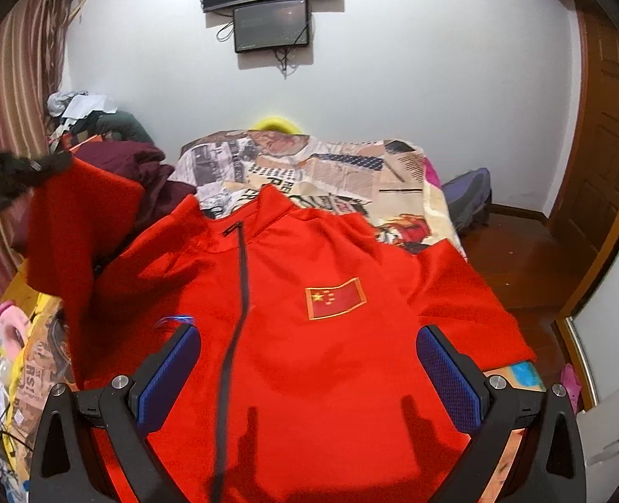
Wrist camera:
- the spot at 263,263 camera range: 13 in
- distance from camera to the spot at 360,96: 45 in
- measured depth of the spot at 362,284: 10 in
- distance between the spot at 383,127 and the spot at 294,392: 55 in
